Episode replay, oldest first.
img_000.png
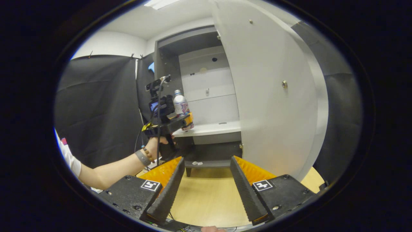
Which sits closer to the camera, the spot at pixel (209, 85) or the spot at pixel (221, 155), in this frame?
The spot at pixel (221, 155)
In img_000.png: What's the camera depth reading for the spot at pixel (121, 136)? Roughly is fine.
72 centimetres
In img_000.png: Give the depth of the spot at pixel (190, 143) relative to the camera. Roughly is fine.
64 centimetres
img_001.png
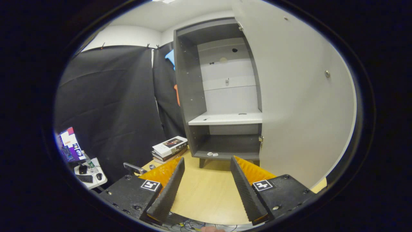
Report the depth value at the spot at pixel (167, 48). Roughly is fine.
92 centimetres
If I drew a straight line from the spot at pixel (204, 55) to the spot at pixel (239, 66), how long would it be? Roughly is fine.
26 centimetres
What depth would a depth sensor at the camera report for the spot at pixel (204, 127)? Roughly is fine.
61 centimetres
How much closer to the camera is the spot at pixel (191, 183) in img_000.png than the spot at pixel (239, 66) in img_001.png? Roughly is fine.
15 centimetres
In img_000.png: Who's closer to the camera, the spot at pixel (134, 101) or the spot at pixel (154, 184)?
The spot at pixel (154, 184)
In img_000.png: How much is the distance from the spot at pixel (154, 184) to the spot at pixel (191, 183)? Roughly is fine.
49 centimetres
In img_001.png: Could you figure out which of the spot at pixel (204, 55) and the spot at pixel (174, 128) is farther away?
The spot at pixel (174, 128)
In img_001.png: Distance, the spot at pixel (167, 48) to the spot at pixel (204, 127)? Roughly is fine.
117 centimetres
